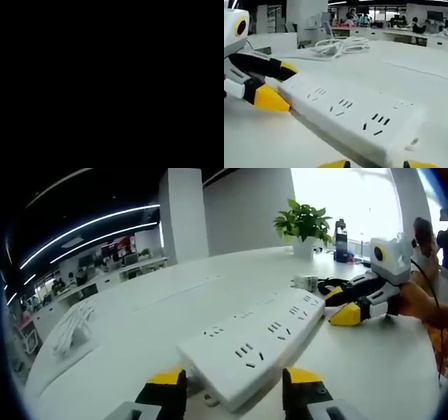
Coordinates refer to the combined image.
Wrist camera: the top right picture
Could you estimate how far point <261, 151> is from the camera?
0.15 meters
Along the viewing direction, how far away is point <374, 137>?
0.12 meters
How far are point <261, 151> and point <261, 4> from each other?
5.99 meters
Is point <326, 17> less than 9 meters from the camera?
yes
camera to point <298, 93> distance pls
0.21 meters
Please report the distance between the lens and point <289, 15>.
4.29 meters
